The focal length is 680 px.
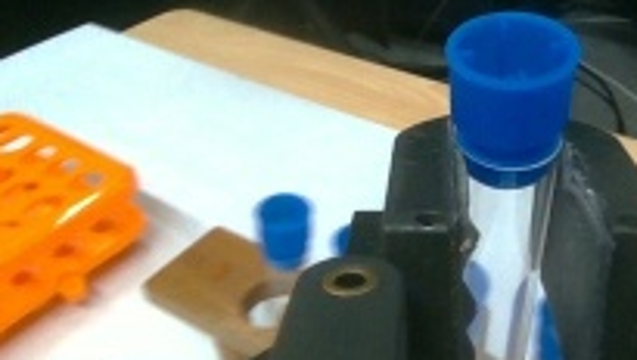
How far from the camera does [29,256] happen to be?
335 mm

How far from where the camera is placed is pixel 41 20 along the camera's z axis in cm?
142.2

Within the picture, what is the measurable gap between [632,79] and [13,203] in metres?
1.619

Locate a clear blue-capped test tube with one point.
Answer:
(508, 237)

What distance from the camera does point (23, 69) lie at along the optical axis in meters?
0.593

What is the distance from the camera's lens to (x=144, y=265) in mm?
380

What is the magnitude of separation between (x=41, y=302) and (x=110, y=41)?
0.329 metres

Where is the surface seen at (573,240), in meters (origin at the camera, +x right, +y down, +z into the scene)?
(0.030, 0.007, 0.076)

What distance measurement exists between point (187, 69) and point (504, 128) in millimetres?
512

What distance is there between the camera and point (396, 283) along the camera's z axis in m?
0.066

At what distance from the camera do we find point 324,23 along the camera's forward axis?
166.7 cm

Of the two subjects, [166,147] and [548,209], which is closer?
[548,209]

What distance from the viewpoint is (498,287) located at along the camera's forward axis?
0.282ft

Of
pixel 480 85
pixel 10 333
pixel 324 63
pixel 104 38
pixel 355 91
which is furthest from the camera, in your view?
pixel 104 38

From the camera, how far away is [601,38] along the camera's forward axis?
1.824m

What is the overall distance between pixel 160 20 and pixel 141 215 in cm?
36.6

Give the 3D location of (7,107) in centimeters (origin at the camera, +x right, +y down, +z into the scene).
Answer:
(-22.6, -5.6, 54.4)

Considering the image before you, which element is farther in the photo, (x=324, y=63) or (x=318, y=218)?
(x=324, y=63)
